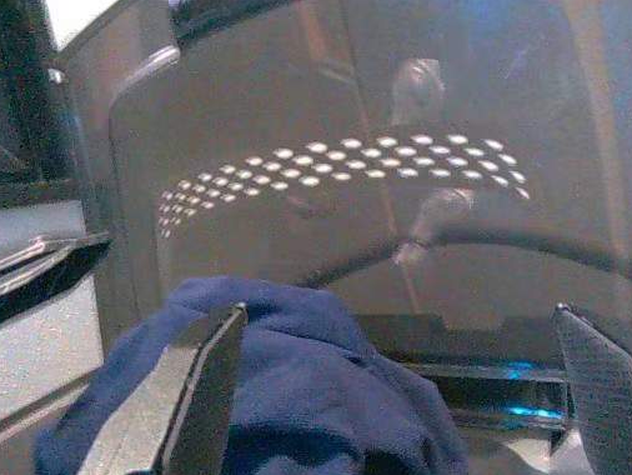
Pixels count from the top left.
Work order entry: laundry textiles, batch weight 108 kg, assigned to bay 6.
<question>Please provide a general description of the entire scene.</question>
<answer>A crumpled piece of fabric in dark blue lies between the gripper's fingers in the lower part of the view. Behind it is a smooth, greyish, shiny surface bearing a curved band of bright oval spots and some blurred reflections. Pale panels and a dark, glossy protruding part are visible on the left.</answer>
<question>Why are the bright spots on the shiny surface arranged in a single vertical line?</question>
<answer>The bright spots are not in a single vertical line; they form a curved band of several rows running across the surface.</answer>
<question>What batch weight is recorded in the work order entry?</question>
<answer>108 kg</answer>
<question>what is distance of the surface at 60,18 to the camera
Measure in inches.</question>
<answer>22.0 inches</answer>
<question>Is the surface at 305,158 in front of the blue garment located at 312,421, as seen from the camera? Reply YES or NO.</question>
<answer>NO</answer>
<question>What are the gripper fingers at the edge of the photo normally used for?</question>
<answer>Grasping and holding objects.</answer>
